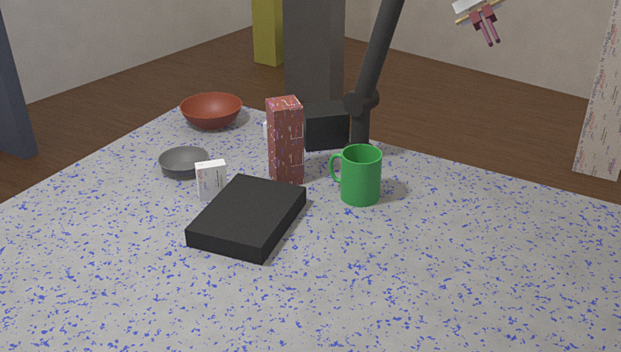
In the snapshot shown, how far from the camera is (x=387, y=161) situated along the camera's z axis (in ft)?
5.162

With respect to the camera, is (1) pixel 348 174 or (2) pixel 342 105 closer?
(1) pixel 348 174

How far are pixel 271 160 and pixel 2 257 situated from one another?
0.605 meters

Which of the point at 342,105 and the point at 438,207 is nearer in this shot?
the point at 438,207

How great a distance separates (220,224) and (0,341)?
0.443 metres

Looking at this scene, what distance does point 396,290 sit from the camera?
1.162 meters

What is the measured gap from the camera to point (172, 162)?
155.8 centimetres

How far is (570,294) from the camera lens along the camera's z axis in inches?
45.34

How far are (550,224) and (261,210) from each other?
0.622 meters

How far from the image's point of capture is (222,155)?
1.603 m

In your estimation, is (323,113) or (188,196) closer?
(188,196)

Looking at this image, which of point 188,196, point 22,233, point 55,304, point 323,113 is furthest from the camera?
point 323,113

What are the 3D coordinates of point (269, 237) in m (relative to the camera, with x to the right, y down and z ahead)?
(-0.081, 0.122, 1.236)

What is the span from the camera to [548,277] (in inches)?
46.94

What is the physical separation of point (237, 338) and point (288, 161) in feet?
1.616

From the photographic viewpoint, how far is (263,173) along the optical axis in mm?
1527

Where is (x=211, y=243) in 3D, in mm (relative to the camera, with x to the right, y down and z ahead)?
(-199, 134, 1246)

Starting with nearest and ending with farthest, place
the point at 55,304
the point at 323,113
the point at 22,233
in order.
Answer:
the point at 55,304, the point at 22,233, the point at 323,113

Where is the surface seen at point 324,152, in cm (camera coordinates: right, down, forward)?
(3.5, -6.0, 161.4)

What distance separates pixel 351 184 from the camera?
4.512 ft

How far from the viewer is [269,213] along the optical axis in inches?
51.21

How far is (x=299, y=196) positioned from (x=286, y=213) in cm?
6.9

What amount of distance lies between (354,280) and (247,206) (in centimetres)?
29.2
